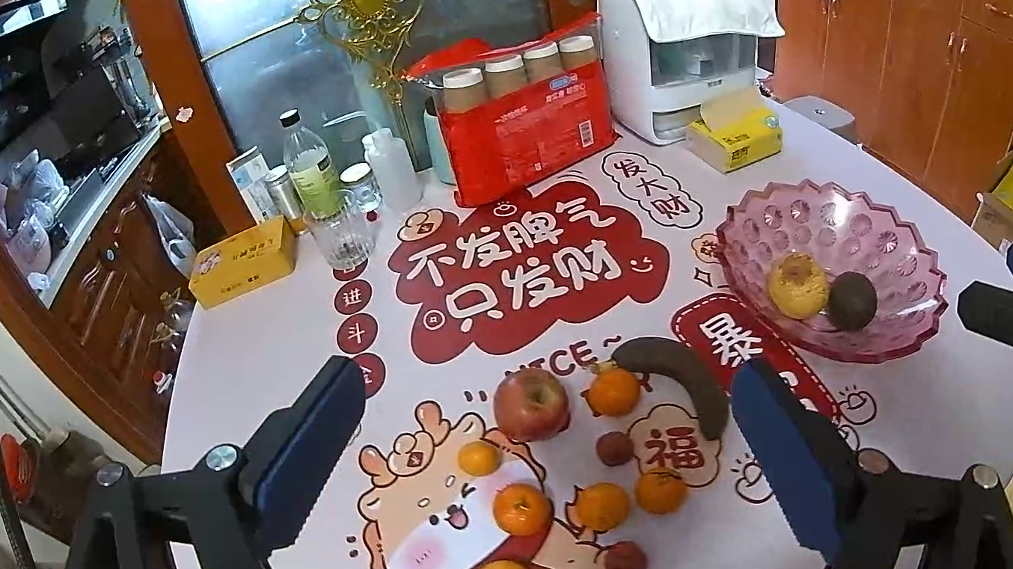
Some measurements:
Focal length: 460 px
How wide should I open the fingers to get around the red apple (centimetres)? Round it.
about 6 cm
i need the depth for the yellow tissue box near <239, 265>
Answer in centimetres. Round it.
about 57 cm
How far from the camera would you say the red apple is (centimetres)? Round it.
about 36 cm
